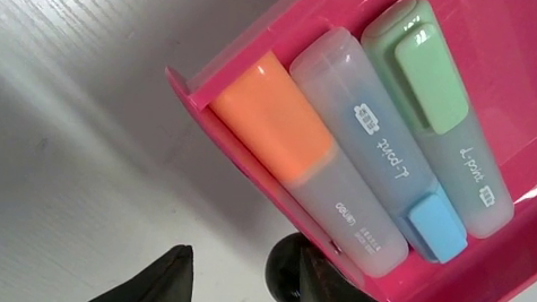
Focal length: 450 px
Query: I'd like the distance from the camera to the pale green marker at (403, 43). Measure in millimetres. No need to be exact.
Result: I'd estimate 131 millimeters.
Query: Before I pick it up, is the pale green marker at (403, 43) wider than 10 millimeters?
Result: Yes
